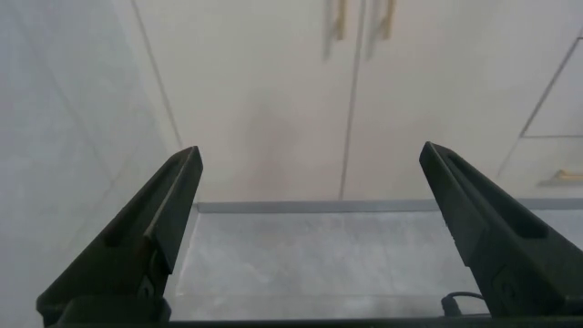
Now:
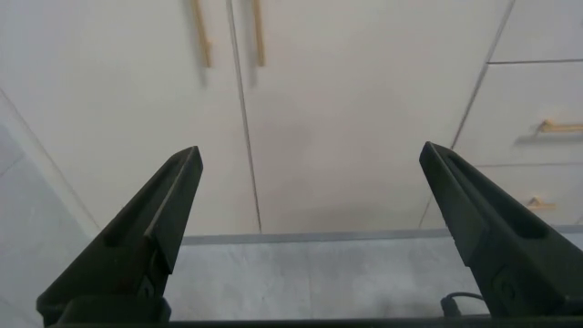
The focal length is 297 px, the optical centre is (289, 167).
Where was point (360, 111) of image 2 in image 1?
[452, 84]
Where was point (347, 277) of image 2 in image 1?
[415, 241]
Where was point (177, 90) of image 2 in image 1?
[306, 63]
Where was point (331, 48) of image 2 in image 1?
[441, 28]
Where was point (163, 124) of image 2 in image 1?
[285, 93]
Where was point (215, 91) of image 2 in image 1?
[337, 64]
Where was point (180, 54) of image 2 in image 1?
[318, 31]
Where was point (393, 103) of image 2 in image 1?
[482, 77]
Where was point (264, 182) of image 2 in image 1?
[357, 149]
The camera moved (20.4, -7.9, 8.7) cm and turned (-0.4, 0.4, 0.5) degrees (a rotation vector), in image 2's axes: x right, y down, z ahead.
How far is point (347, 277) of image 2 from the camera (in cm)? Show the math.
In image 1: (415, 241)
Lens distortion: small
Without the rotation = (415, 241) rotated by (0.4, -0.4, -0.5) degrees = (413, 238)
Parallax in x = 413 − 347 = 66 px
Pixels from centre = 413 − 289 = 124 px
Depth = (focal length × move right − pixels from centre × move ahead) ÷ parallax = (297 × 20.4 − 124 × 8.7) ÷ 66 = (6058.8 − 1078.8) ÷ 66 = 4980 ÷ 66 = 75.5 cm
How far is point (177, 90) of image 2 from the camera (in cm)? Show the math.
In image 1: (306, 63)
Lens distortion: small
Without the rotation = (306, 63) rotated by (0.4, -0.4, -0.5) degrees = (303, 61)
Parallax in x = 303 − 177 = 126 px
Pixels from centre = 303 − 289 = 14 px
Depth = (focal length × move right − pixels from centre × move ahead) ÷ parallax = (297 × 20.4 − 14 × 8.7) ÷ 126 = (6058.8 − 121.8) ÷ 126 = 5937 ÷ 126 = 47.1 cm
